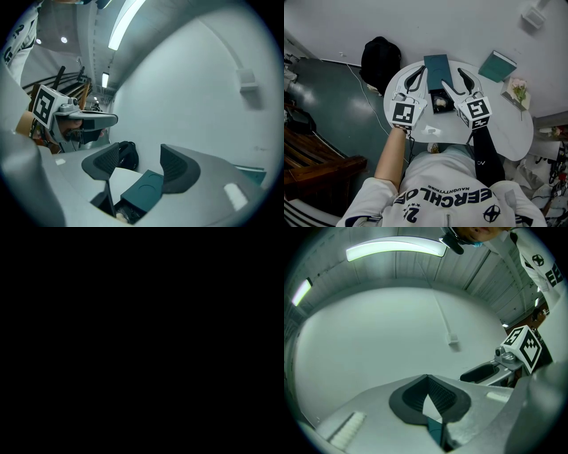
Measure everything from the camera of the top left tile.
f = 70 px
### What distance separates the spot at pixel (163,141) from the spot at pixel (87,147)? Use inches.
About 85.5 inches.

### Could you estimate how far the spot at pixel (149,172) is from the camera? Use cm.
Roughly 31.8 centimetres.

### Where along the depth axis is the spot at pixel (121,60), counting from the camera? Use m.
About 1.489 metres.

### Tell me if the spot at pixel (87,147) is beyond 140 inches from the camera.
no

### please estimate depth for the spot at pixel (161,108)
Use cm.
Its depth is about 50.6 centimetres.

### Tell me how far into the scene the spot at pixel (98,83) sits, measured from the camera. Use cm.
Roughly 280.9 centimetres.

